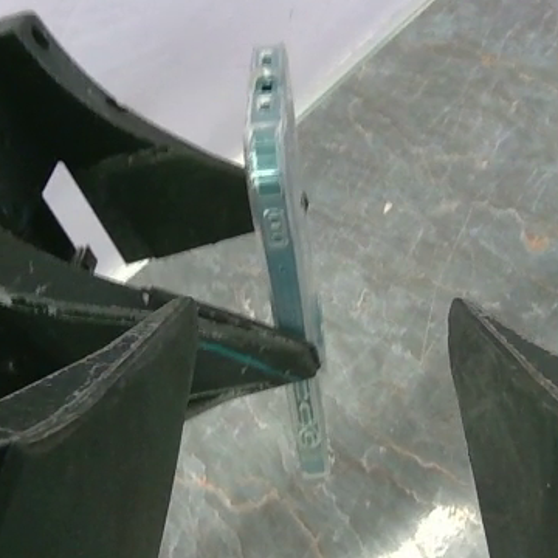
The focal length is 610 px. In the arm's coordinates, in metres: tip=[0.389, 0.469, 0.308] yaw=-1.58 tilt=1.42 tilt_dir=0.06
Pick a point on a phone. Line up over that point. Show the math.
Phone: at (279, 203)
Spot straight below the gripper: (525, 476)
Error right in the image ≈ -0.002 m
Error up in the image ≈ 0.021 m
Image right, in the arm's axes = (cos(yaw), sin(yaw)) = (cos(-1.58), sin(-1.58)) = (-0.009, -1.000)
Image up, in the arm's axes = (-sin(yaw), cos(yaw)) = (1.000, -0.009)
Move = error right × image right + error up × image up = -0.002 × (-0.009, -1.000) + 0.021 × (1.000, -0.009) = (0.021, 0.002) m
Target = tip + move = (0.389, 0.469) + (0.021, 0.002) = (0.410, 0.471) m
Distance to move = √(0.021² + 0.002²) = 0.021 m
Lined up before moving (within 0.02 m)? 0.021 ≥ 0.02, so no
